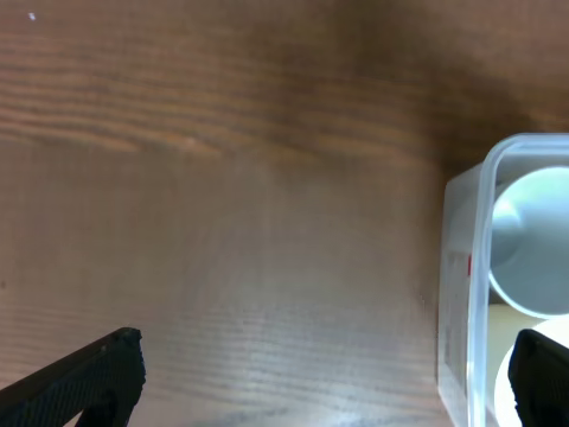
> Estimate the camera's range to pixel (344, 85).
~27.7 cm.
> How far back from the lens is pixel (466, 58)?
~26.9 cm.
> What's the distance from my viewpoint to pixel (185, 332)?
~28.6 cm.
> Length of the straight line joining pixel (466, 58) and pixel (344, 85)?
~9.2 cm.
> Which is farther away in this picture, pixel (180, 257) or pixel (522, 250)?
Pixel (180, 257).
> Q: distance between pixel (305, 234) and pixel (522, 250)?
~14.9 cm.
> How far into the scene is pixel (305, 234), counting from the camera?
~27.9 cm.
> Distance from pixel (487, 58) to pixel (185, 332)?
~29.7 cm.
